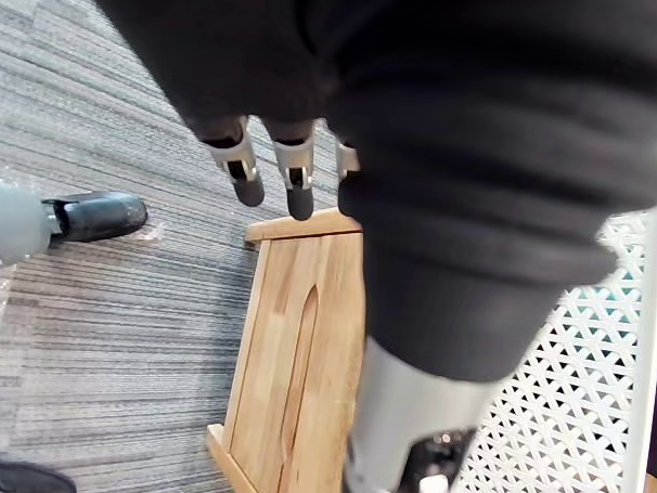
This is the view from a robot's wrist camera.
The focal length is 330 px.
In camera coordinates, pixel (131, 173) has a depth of 19.9 in.
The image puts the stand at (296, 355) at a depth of 15.1 in.
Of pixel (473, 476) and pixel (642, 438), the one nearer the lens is pixel (642, 438).
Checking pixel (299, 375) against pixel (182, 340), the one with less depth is pixel (299, 375).
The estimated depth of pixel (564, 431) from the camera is 8.4 in.
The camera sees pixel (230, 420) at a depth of 20.0 in.
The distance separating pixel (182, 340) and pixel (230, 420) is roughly 5.9 in.
